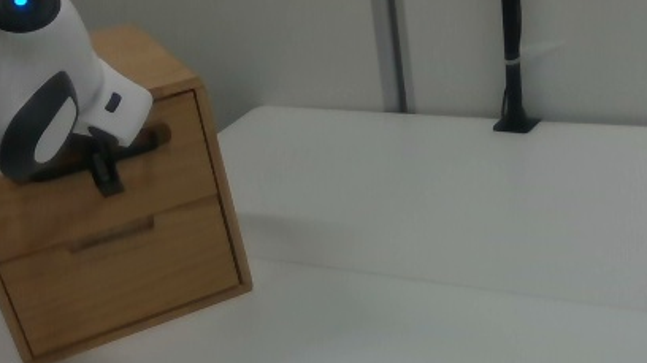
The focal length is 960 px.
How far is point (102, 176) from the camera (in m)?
1.11
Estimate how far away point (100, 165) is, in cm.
111.1
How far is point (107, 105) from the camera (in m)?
1.01
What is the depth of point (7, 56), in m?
0.88
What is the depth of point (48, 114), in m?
0.91
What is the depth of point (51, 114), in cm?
90.8
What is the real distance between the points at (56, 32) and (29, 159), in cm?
12.1
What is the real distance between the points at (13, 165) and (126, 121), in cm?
14.8
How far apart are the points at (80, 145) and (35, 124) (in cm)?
18.2
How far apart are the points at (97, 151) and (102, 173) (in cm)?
2.6
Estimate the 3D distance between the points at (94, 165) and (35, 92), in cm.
25.3
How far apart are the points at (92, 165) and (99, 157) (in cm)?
3.9
